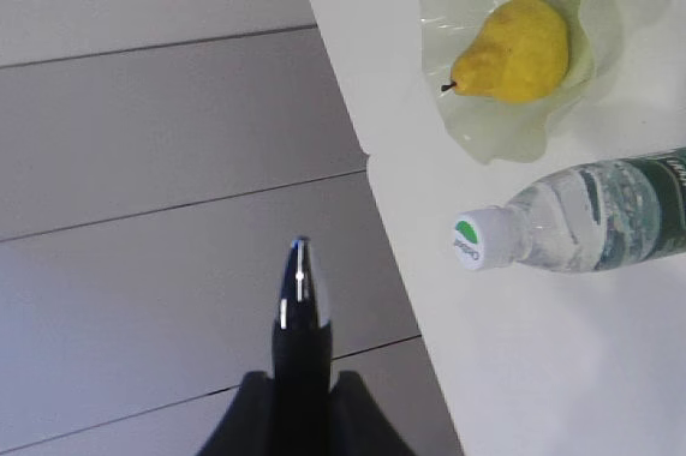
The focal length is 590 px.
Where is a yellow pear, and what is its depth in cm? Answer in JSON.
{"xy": [512, 51], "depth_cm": 43.3}
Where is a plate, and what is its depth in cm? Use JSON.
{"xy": [496, 126], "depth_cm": 49.7}
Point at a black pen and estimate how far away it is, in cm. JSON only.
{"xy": [302, 301], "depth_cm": 10.7}
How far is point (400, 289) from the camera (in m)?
1.37
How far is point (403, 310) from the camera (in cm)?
135.8
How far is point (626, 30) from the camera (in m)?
0.40
